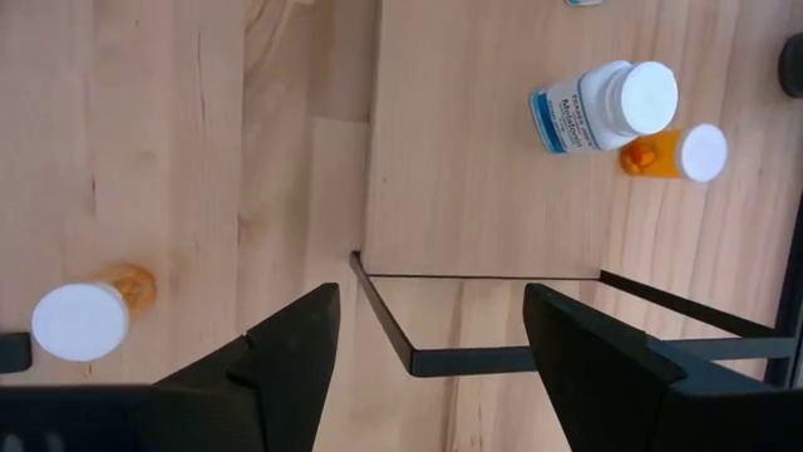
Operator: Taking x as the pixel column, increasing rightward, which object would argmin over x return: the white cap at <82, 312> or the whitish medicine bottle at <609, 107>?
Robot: the white cap
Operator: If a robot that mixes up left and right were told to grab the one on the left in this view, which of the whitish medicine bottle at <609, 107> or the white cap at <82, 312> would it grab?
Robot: the whitish medicine bottle
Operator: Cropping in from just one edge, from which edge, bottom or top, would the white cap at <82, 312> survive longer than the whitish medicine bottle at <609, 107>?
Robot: top
